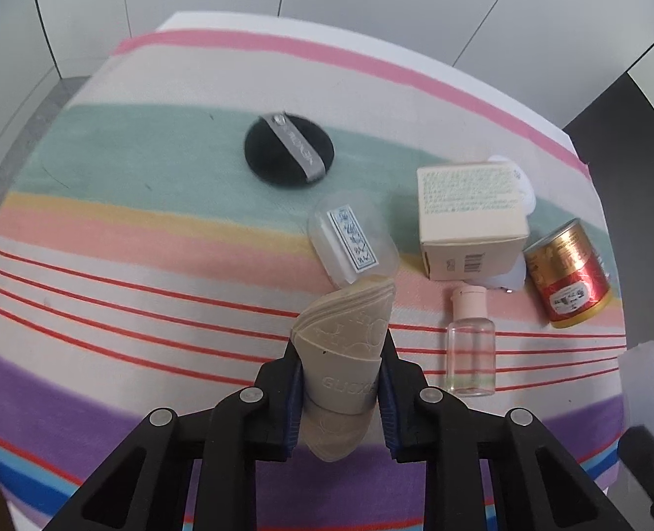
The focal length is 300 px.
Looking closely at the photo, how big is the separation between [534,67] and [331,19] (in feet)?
1.761

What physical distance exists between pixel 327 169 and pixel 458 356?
0.423ft

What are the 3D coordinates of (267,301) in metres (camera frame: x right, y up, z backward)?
(-0.029, -0.018, -0.145)

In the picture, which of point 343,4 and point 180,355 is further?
point 343,4

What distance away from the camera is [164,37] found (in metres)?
0.194

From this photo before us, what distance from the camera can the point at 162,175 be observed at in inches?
6.02

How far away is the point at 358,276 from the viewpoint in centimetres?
15.3

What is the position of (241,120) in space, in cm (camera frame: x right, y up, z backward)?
(-5.6, 9.4, -17.6)

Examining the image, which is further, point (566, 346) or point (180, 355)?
point (566, 346)

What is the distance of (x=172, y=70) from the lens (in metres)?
0.181

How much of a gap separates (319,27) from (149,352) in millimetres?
312

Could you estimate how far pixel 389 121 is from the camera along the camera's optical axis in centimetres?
20.5

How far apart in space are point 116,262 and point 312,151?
0.411 feet

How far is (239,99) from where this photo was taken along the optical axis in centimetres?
18.2

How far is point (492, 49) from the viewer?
20.72 inches

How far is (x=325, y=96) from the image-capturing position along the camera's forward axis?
19.9cm

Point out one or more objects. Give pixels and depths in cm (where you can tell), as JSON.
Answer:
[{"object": "clear round case", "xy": [352, 239]}, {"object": "beige cosmetic puff", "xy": [346, 338], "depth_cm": 8.8}, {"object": "cream carton", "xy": [471, 220], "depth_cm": 11.7}, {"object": "black round puff", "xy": [289, 157], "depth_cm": 15.8}, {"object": "red-gold can", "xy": [568, 274], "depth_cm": 14.5}, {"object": "small clear bottle", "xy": [471, 353]}]

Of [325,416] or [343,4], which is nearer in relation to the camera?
[325,416]
